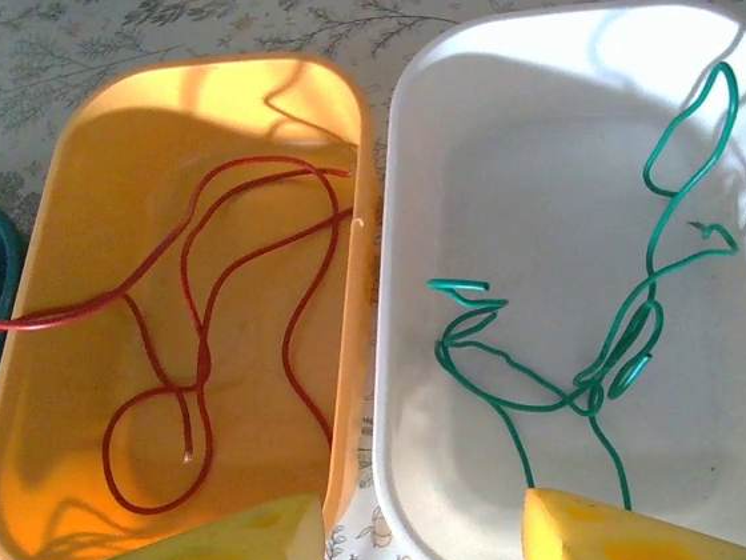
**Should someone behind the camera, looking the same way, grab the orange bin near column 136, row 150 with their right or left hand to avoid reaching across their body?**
Left

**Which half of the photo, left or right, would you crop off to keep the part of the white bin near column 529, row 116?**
Left

